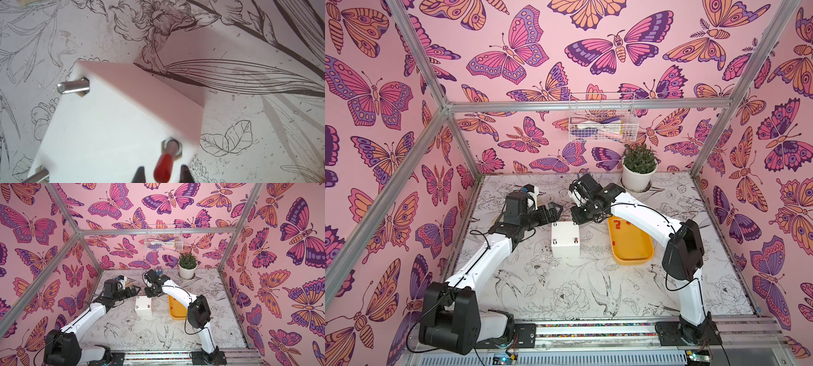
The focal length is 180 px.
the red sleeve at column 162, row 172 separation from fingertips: 0.4cm.
